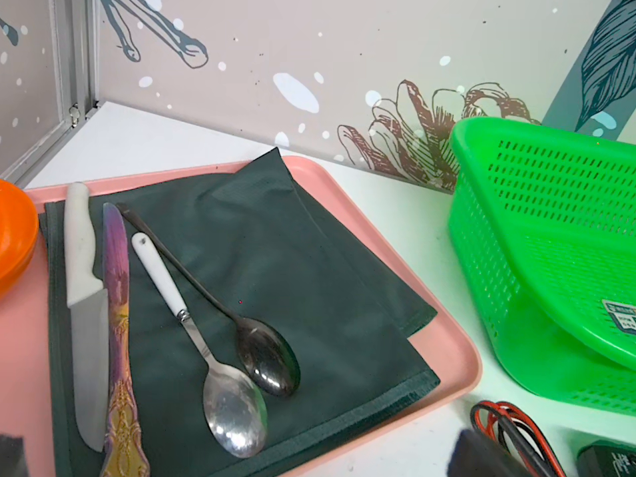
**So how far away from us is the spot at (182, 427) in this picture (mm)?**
About 263 mm.

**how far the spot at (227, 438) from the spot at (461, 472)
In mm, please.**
About 192 mm.

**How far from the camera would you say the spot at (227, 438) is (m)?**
About 0.265 m.

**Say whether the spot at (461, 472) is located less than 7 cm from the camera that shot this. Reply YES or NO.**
NO.

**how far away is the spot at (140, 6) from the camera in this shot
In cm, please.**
About 47.5 cm.

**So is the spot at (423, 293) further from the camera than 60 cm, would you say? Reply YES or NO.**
NO.

